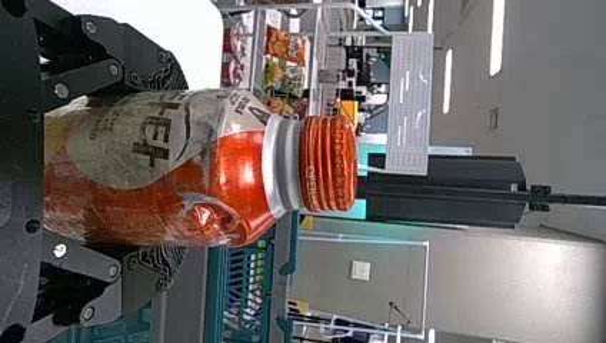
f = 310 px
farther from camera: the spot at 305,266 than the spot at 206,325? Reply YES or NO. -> YES
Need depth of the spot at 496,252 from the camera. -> Approx. 205 centimetres
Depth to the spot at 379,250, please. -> Approx. 222 centimetres
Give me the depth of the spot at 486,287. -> Approx. 205 centimetres
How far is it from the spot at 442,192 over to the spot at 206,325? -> Approx. 136 centimetres
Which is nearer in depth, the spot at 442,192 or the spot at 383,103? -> The spot at 442,192
